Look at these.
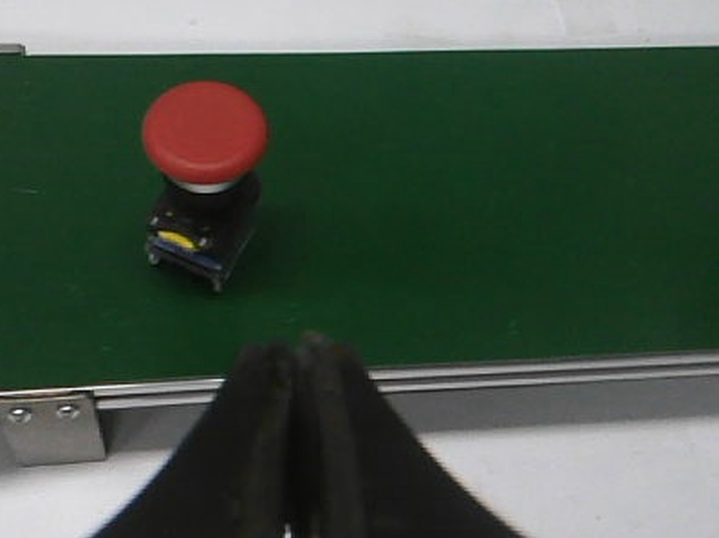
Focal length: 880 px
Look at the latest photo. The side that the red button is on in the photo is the left.
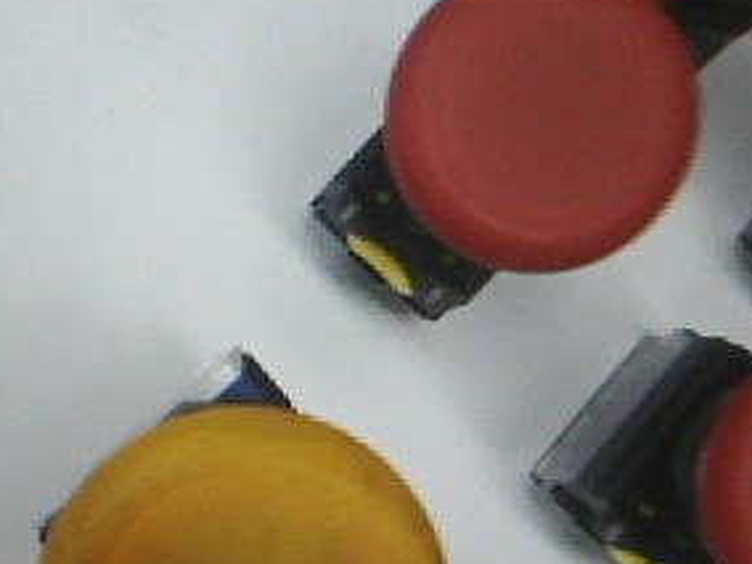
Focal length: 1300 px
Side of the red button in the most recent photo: right.
